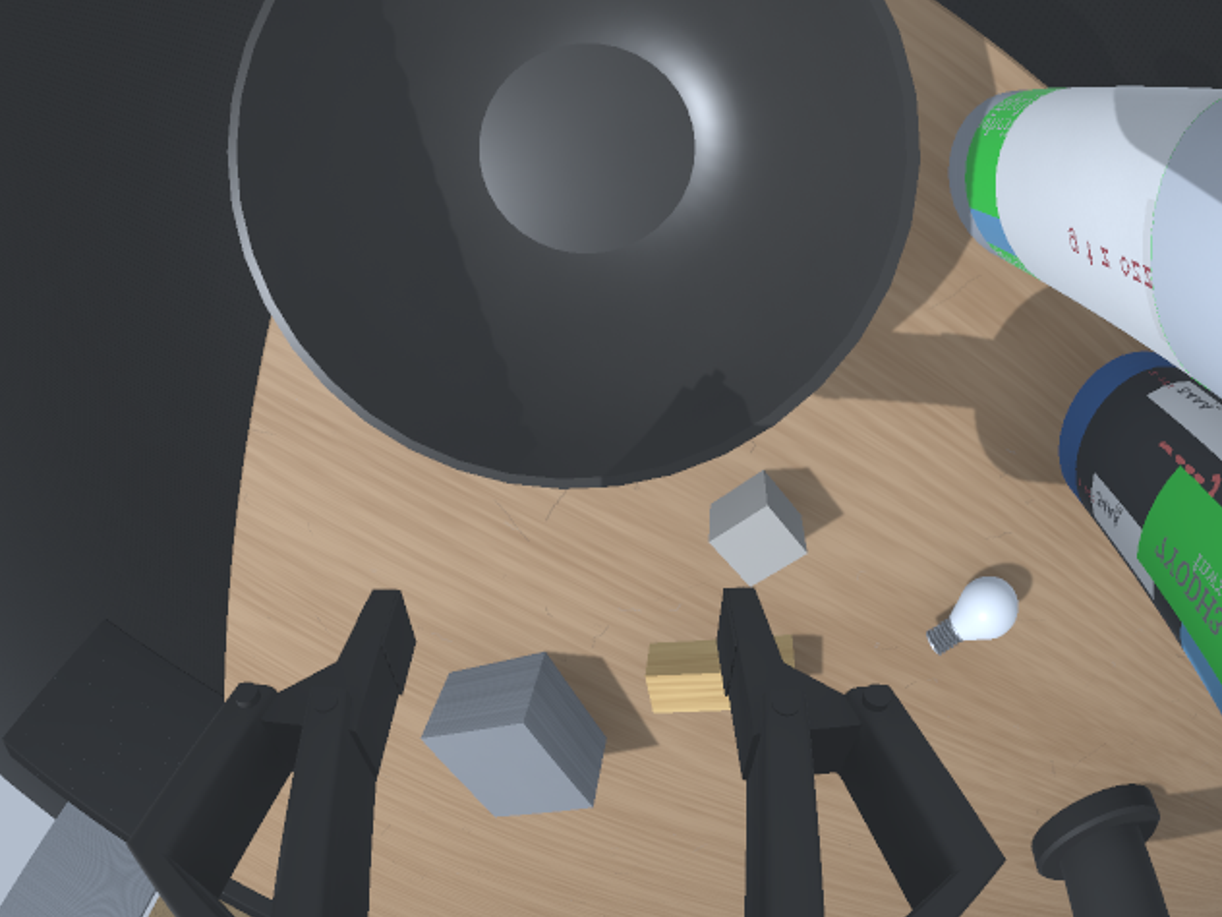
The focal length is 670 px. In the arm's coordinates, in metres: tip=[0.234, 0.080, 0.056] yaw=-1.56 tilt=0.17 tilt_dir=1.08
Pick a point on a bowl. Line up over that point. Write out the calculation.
Bowl: pixel (573, 202)
Going straight down, the gripper lands at: (602, 486)
Gap right in the picture ≈ -0.017 m
Gap up in the picture ≈ 0.063 m
Picture right, in the arm's axes = (cos(yaw), sin(yaw)) = (cos(-1.56), sin(-1.56)) = (0.011, -1.000)
Picture up, in the arm's axes = (-sin(yaw), cos(yaw)) = (1.000, 0.011)
Move = gap right × picture right + gap up × picture up = -0.017 × (0.011, -1.000) + 0.063 × (1.000, 0.011) = (0.063, 0.018) m
Target = tip + move = (0.234, 0.080) + (0.063, 0.018) = (0.297, 0.098) m
Distance to move = √(0.063² + 0.018²) = 0.066 m
Lined up before moving (within 0.02 m)? 0.066 ≥ 0.02, so no
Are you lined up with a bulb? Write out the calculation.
Bulb: pixel (977, 614)
Going straight down, the gripper lands at: (602, 486)
Gap right in the picture ≈ 0.133 m
Gap up in the picture ≈ -0.069 m
Picture right, in the arm's axes = (cos(yaw), sin(yaw)) = (cos(-1.56), sin(-1.56)) = (0.011, -1.000)
Picture up, in the arm's axes = (-sin(yaw), cos(yaw)) = (1.000, 0.011)
Move = gap right × picture right + gap up × picture up = 0.133 × (0.011, -1.000) + (-0.069) × (1.000, 0.011) = (-0.068, -0.134) m
Target = tip + move = (0.234, 0.080) + (-0.068, -0.134) = (0.166, -0.054) m
Distance to move = √((-0.068)² + (-0.134)²) = 0.150 m
Lined up (within 0.02 m)? 0.150 ≥ 0.02, so no
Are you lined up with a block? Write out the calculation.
Block: pixel (756, 529)
Going straight down, the gripper lands at: (602, 486)
Gap right in the picture ≈ 0.044 m
Gap up in the picture ≈ -0.035 m
Picture right, in the arm's axes = (cos(yaw), sin(yaw)) = (cos(-1.56), sin(-1.56)) = (0.011, -1.000)
Picture up, in the arm's axes = (-sin(yaw), cos(yaw)) = (1.000, 0.011)
Move = gap right × picture right + gap up × picture up = 0.044 × (0.011, -1.000) + (-0.035) × (1.000, 0.011) = (-0.035, -0.044) m
Target = tip + move = (0.234, 0.080) + (-0.035, -0.044) = (0.199, 0.036) m
Distance to move = √((-0.035)² + (-0.044)²) = 0.056 m
Lined up (within 0.02 m)? 0.056 ≥ 0.02, so no
